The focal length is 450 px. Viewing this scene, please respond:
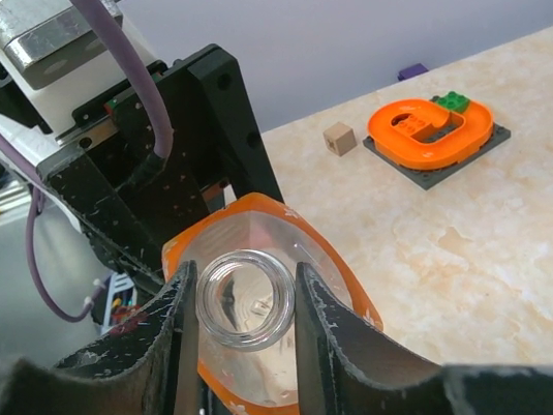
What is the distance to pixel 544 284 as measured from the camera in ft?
1.326

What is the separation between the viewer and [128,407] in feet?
0.165

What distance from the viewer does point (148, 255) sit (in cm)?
20.6

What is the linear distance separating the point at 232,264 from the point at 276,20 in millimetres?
612

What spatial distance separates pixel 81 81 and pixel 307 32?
0.563 m

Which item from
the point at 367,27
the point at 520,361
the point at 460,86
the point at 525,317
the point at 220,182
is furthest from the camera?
the point at 367,27

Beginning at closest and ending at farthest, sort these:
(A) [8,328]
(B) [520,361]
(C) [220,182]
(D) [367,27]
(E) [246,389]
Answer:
(E) [246,389] → (C) [220,182] → (B) [520,361] → (A) [8,328] → (D) [367,27]

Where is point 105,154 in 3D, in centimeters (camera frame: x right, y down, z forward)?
(-8.0, -2.5, 20.7)

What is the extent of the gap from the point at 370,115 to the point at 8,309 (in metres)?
0.584

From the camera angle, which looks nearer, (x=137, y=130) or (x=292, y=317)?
(x=292, y=317)

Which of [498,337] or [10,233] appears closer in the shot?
[498,337]

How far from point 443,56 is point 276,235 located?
692mm

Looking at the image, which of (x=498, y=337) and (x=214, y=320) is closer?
(x=214, y=320)

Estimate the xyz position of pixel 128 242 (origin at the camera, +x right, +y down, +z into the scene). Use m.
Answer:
(-0.068, 0.016, 0.203)

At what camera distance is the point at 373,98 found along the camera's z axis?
691mm

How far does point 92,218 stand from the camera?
0.633ft

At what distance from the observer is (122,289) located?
56.5 cm

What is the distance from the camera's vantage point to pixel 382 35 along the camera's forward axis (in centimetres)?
71.5

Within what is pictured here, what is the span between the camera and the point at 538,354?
0.364 meters

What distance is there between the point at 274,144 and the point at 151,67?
1.607ft

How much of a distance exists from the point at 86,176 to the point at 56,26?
6.2 centimetres

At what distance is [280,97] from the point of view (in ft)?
2.484

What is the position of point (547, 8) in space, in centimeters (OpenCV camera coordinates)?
(43.5, -31.9, 72.6)
